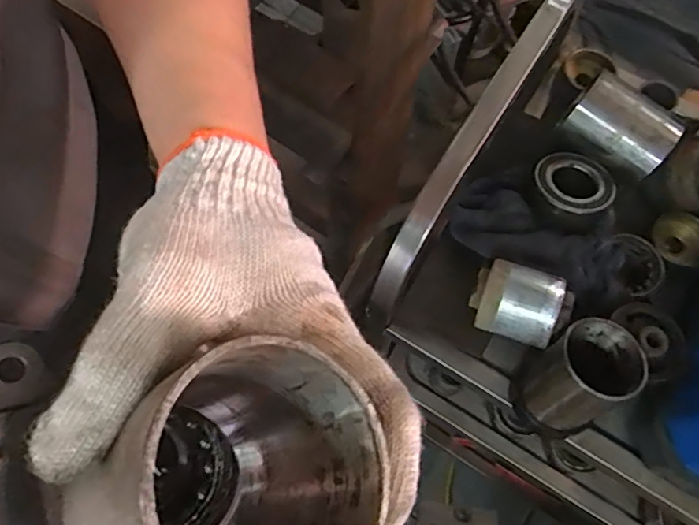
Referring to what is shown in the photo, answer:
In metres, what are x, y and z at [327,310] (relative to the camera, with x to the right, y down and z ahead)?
(-0.008, 0.016, 0.195)

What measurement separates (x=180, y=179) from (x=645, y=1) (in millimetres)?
1539

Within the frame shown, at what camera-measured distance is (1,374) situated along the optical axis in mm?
267

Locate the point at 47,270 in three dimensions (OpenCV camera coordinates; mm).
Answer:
(-167, 5, 312)

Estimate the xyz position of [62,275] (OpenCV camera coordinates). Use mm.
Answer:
(-168, 8, 329)

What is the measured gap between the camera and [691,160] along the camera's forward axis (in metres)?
0.578

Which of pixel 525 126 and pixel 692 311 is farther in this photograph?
pixel 525 126

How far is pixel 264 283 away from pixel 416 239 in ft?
1.235

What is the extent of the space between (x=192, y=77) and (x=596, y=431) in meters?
0.520

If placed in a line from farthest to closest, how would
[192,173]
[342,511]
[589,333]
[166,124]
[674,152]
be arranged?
1. [674,152]
2. [589,333]
3. [166,124]
4. [192,173]
5. [342,511]

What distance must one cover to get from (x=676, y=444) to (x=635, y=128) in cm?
29.6

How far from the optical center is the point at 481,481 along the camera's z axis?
42.22 inches

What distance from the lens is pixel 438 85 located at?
1413 millimetres

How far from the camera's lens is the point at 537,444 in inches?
32.03

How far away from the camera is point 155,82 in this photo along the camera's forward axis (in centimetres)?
25.0

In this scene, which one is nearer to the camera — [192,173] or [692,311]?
[192,173]

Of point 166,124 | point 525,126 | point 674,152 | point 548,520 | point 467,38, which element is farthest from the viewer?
point 467,38

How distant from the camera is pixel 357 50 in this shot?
0.483 metres

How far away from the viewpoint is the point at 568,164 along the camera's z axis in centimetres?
59.4

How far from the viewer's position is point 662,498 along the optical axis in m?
0.550

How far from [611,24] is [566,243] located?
1.172 m

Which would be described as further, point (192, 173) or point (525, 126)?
point (525, 126)

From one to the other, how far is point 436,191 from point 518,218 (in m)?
0.103
